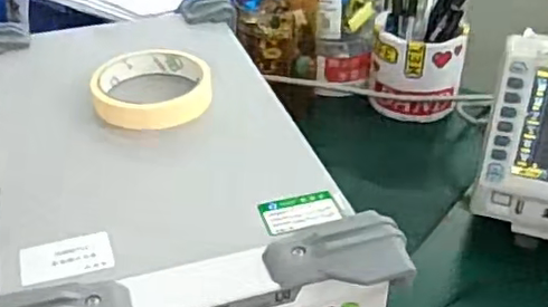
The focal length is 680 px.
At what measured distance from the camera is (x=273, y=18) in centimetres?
71.9

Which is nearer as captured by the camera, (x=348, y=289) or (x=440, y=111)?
(x=348, y=289)

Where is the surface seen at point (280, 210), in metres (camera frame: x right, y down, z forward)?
(0.004, 0.035, 0.424)

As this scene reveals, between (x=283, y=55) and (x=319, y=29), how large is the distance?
0.084 metres

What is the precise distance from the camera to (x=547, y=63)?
1.763 ft

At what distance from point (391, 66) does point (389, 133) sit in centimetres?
7.9

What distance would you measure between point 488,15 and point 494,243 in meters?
1.164

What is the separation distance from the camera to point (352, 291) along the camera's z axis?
1.297ft

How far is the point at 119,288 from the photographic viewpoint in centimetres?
36.4

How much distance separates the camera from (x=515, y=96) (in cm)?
55.4

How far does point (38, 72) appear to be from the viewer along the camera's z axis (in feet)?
1.836

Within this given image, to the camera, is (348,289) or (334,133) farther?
(334,133)

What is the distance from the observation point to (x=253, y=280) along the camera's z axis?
37.5 cm

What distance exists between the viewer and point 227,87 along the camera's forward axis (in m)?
0.561

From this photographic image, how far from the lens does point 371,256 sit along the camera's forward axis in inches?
14.81

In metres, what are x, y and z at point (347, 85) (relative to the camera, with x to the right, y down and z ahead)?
(0.086, -0.080, 0.804)

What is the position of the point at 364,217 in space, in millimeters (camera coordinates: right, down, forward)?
(54, 38, 407)

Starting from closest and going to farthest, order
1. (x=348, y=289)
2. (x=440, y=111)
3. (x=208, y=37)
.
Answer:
(x=348, y=289), (x=208, y=37), (x=440, y=111)

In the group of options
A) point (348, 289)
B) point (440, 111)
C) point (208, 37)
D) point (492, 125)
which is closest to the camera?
point (348, 289)

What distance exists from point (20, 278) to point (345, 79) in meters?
0.532

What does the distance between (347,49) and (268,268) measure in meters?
0.547

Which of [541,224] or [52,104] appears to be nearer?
[52,104]

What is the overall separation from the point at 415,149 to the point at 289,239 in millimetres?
397
